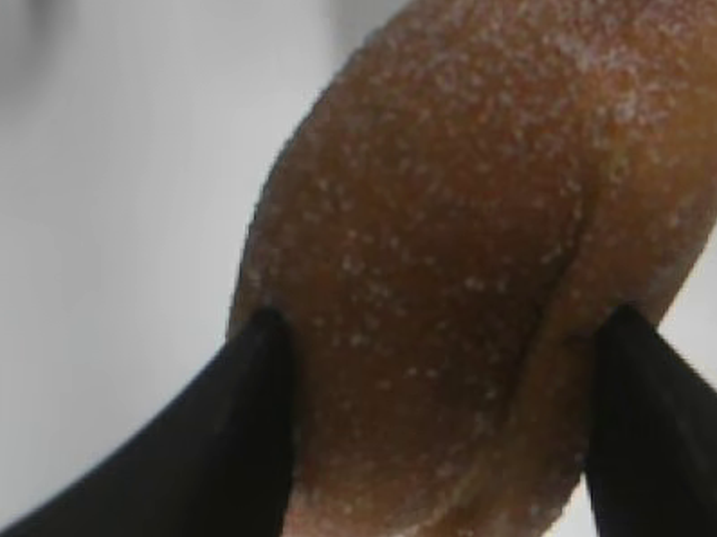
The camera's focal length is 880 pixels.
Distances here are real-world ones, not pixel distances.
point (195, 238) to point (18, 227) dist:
5 cm
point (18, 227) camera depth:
27 cm
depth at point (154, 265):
27 cm
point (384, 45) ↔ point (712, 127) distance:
4 cm
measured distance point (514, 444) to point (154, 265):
17 cm
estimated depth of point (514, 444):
12 cm
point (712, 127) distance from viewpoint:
11 cm
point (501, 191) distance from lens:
10 cm
